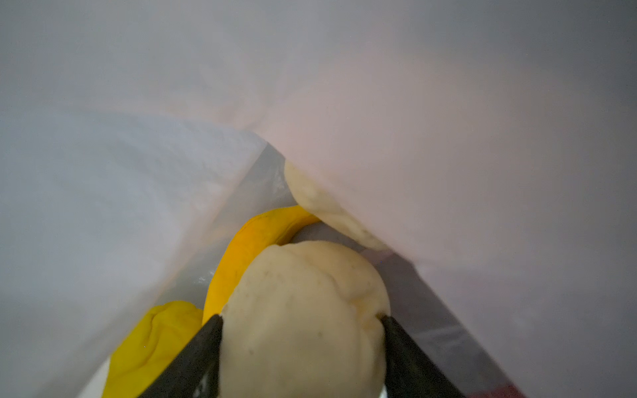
At which pixel can you see a beige lumpy plastic fruit, and how far away, in millimeters?
<302, 292>, 75 mm
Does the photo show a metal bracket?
no
how about the surface at <539, 79>, is it farther than 70 mm from the camera
yes
Please report the distance between the lens and the surface at <561, 192>.
85 mm
